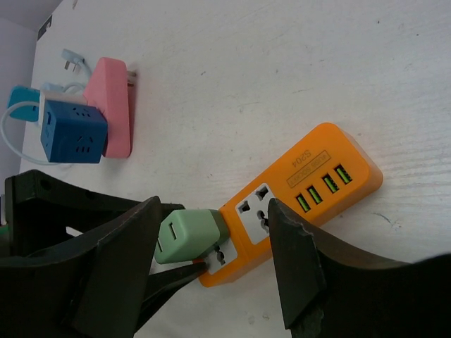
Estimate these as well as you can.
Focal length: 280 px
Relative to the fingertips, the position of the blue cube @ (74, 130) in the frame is higher.
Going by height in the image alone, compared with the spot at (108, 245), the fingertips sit higher.
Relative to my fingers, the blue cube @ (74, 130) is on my left.
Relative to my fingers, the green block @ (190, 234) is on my left.
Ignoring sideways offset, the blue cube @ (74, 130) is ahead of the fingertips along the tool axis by 16 centimeters.
